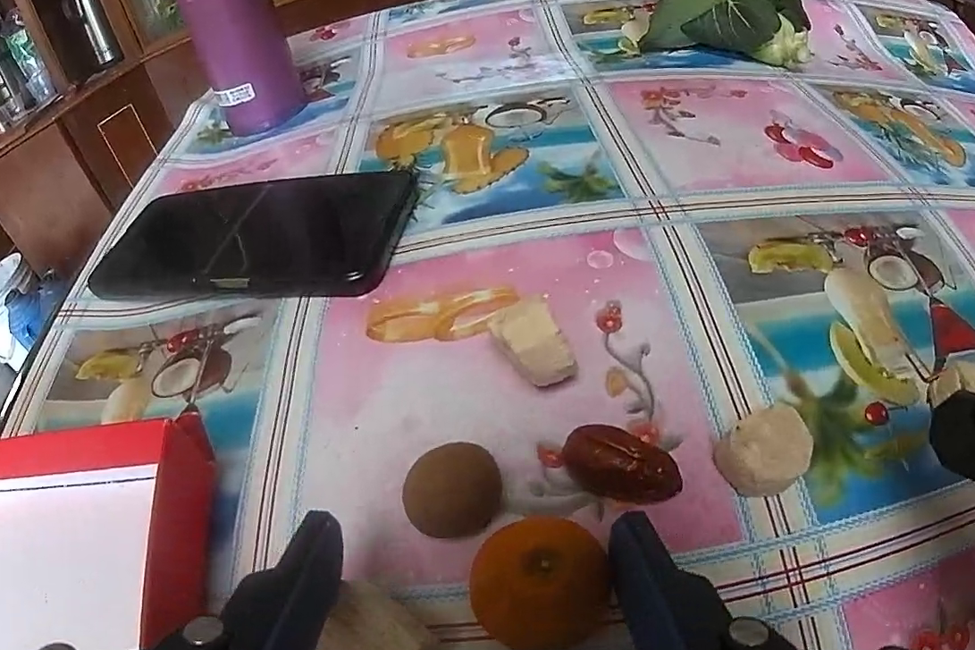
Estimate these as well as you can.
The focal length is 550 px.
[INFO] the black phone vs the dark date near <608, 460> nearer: dark date
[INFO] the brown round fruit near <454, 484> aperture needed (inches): 1.0
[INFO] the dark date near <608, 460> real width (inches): 0.7
